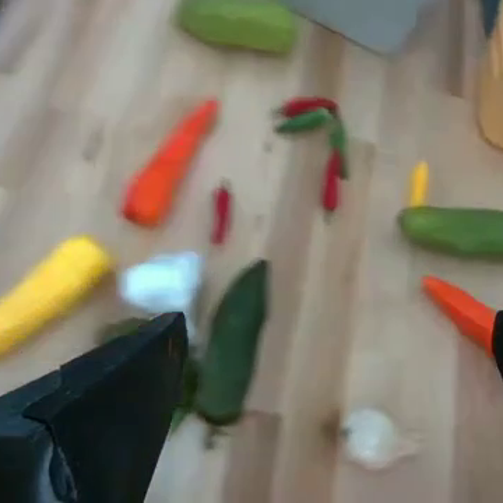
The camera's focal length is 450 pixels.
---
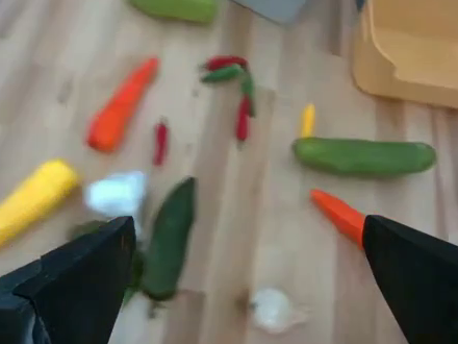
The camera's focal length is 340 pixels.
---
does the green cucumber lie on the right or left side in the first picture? right
